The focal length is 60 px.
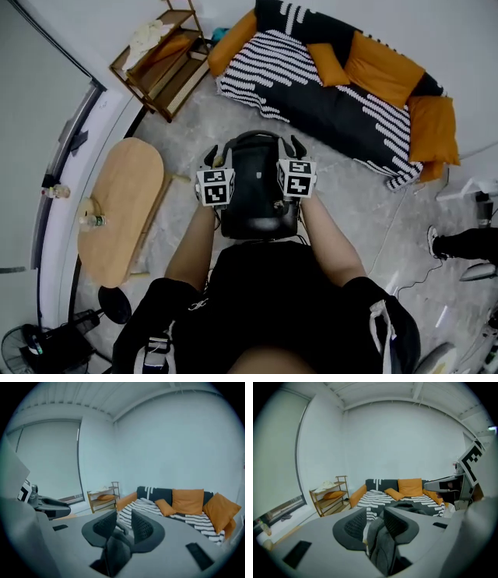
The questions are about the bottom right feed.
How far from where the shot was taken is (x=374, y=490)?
5.197ft

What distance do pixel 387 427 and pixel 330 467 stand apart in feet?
6.216

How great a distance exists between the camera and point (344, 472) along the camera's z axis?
1.799 meters

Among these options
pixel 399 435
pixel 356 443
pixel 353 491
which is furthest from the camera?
pixel 353 491

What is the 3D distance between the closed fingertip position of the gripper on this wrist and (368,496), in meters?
1.243

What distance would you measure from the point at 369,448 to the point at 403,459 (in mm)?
942

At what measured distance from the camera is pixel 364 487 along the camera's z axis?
4.967ft

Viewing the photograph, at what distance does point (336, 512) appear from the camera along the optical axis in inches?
49.44

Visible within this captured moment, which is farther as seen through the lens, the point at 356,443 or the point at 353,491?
the point at 353,491

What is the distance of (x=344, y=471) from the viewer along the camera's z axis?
178.7 centimetres

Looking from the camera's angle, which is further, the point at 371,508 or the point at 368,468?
the point at 368,468

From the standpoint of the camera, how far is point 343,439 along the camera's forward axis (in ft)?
5.086

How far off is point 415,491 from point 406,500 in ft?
1.166

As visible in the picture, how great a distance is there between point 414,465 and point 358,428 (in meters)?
1.947

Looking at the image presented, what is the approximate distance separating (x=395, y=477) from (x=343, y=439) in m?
2.051

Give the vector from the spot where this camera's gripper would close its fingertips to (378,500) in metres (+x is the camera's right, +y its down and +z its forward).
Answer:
(0.045, 0.375, 1.009)

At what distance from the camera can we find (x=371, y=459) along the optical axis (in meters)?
1.545

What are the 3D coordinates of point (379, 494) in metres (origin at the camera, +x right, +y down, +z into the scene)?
(0.094, 0.369, 1.412)

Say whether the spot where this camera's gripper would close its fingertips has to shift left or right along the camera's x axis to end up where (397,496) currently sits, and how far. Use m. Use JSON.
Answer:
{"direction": "right", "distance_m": 0.407}

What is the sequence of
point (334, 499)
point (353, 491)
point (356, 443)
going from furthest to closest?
point (353, 491), point (356, 443), point (334, 499)

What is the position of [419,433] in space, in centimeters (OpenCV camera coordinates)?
(117.7, -127.0, 110.0)

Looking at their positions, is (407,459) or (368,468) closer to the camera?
(407,459)

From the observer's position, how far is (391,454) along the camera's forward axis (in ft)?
4.631

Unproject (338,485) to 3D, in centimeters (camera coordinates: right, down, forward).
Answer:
(-85.4, 14.4, 116.4)

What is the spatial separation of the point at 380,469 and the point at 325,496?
4.972 feet

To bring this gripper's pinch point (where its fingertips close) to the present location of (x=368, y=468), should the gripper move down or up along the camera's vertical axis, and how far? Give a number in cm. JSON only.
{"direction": "up", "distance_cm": 36.5}

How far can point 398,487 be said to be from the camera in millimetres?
1414
